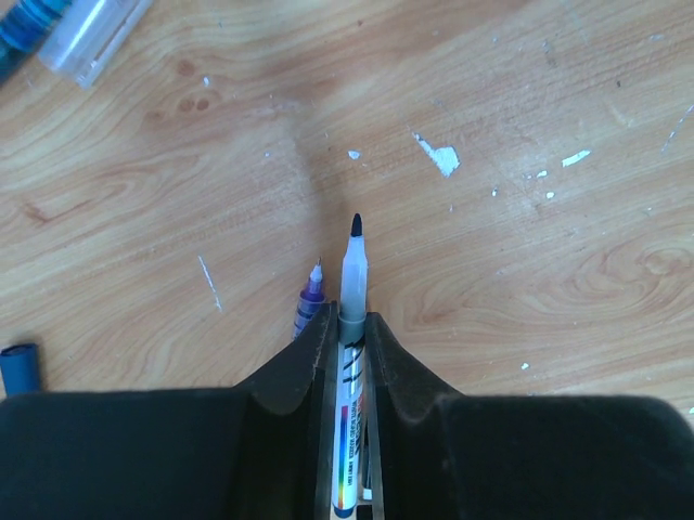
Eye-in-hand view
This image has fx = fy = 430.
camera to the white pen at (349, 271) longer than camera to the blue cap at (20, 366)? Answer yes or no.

no

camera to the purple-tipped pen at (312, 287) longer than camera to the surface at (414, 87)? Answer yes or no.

yes

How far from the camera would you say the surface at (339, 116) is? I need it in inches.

Its depth is about 5.2 in.

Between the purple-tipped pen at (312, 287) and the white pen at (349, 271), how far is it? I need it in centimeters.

Straight line: 2.0 cm.

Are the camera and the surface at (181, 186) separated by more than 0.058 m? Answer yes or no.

yes

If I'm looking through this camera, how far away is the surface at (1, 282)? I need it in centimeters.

16.2 cm from the camera.

